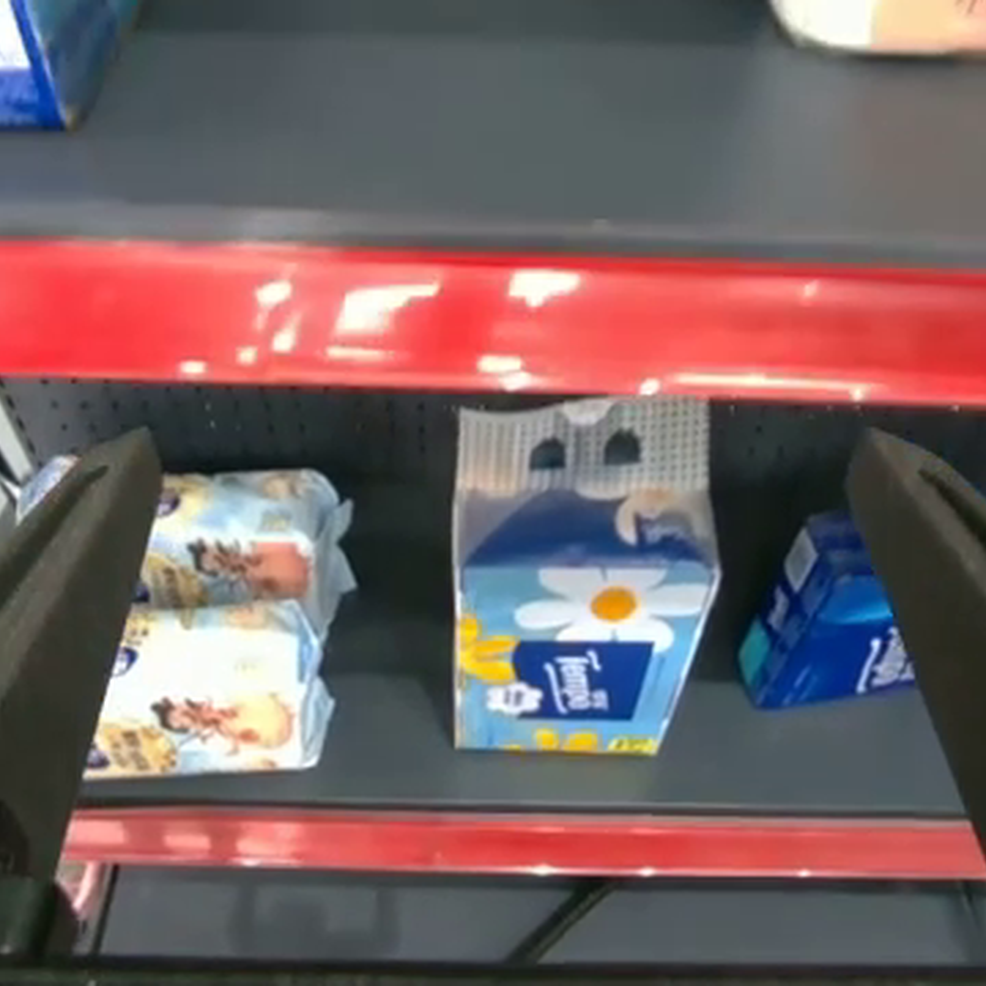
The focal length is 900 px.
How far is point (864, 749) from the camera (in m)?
0.608
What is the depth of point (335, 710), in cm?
62.1
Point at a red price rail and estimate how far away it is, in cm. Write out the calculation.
Position in the image: (461, 302)
Endpoints: (430, 387), (434, 256)
Apparent span = sqrt((434 - 430)^2 + (387 - 256)^2) = 131 px
Physical span ≈ 3.7 cm
Distance = focal length * physical span / apparent span = 900 * 3.7 / 131 = 25.4 cm
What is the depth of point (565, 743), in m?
0.587
